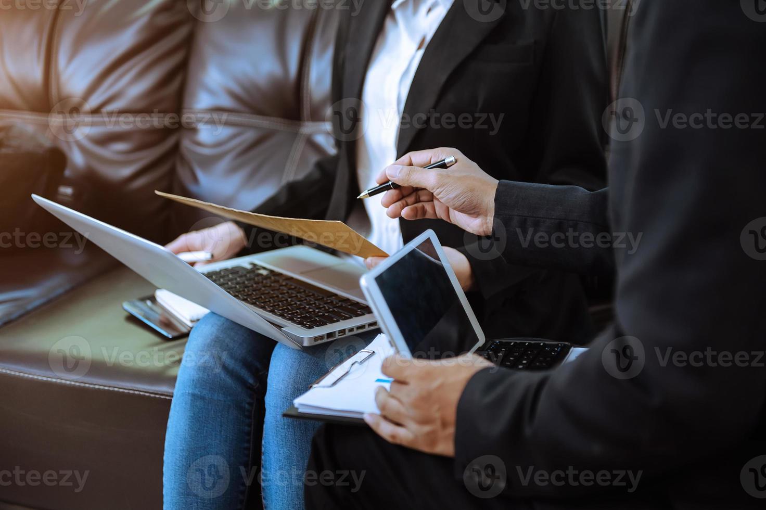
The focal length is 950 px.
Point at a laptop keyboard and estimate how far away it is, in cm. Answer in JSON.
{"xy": [286, 296], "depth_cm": 109.7}
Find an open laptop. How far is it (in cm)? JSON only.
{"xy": [246, 283], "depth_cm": 113.8}
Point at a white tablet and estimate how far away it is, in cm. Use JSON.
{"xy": [421, 302], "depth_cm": 86.8}
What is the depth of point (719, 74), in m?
0.677
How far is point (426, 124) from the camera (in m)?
1.143
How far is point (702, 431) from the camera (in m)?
0.706
